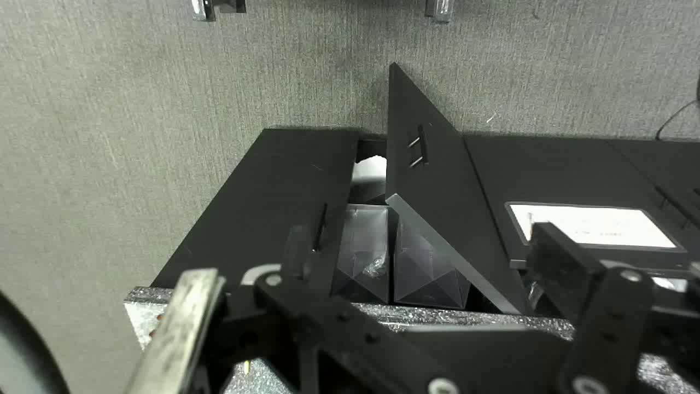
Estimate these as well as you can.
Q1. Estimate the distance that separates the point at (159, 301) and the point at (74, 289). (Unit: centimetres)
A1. It's about 172.0 centimetres.

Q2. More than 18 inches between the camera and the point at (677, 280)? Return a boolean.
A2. true

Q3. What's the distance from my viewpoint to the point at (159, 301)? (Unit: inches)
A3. Close to 25.2 inches.

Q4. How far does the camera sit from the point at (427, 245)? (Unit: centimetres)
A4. The camera is 80.9 centimetres from the point at (427, 245).

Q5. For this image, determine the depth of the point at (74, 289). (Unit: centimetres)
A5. That's 197.2 centimetres.

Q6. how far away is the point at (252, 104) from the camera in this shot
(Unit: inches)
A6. About 54.8 inches.

